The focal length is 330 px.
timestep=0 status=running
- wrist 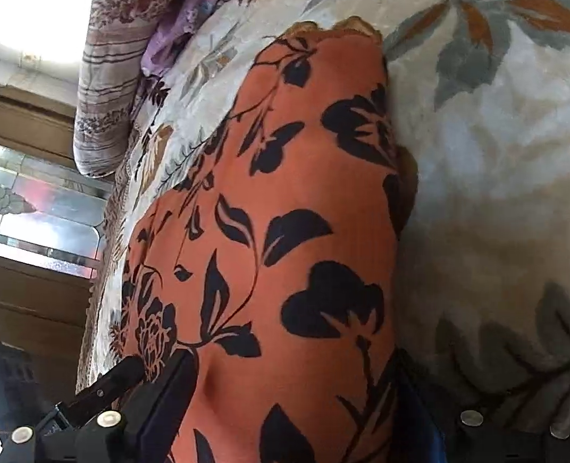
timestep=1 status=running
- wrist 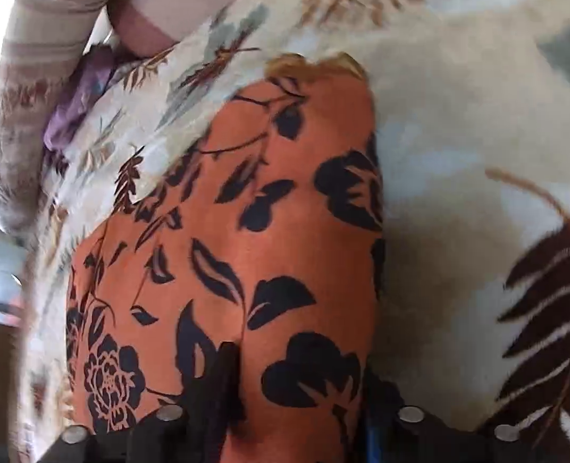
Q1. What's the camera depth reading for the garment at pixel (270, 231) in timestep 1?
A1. Looks like 0.110 m.

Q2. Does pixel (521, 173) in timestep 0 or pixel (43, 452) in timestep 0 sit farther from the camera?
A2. Pixel (521, 173) in timestep 0 lies farther out.

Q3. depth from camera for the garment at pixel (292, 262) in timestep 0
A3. Looks like 0.093 m.

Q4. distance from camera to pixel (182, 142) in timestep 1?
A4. It's 0.276 m away.

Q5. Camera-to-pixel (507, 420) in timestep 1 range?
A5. It's roughly 0.081 m from the lens.

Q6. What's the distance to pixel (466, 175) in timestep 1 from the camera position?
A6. Close to 0.125 m.

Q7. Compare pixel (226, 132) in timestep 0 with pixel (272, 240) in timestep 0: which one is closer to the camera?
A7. The nearer one is pixel (272, 240) in timestep 0.

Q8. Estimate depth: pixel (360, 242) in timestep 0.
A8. Pixel (360, 242) in timestep 0 sits about 0.092 m away.

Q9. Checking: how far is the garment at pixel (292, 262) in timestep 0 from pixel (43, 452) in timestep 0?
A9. Roughly 0.092 m in a straight line.

